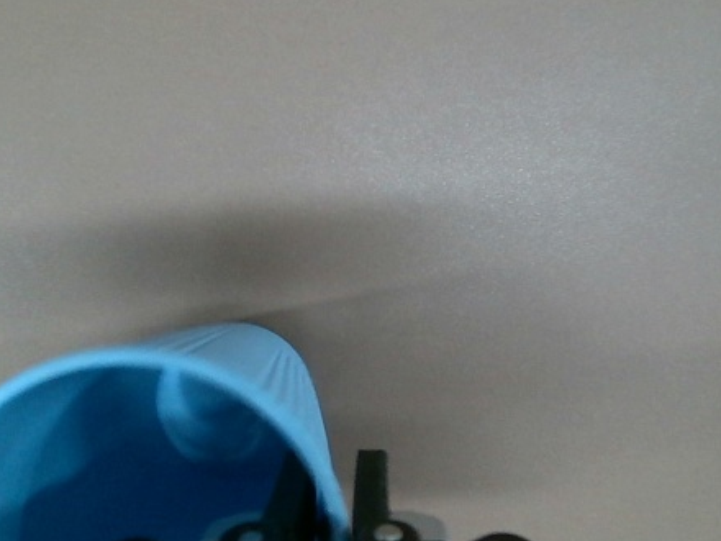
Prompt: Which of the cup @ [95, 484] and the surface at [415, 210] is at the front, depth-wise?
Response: the cup @ [95, 484]

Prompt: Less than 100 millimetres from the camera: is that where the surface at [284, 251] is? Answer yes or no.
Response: no

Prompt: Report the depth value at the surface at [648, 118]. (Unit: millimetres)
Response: 212 millimetres

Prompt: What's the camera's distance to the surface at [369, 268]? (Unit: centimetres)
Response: 21.9 centimetres

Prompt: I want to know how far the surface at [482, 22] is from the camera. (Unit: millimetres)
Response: 211 millimetres

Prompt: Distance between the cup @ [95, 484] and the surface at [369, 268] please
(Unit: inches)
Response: 4.2 inches

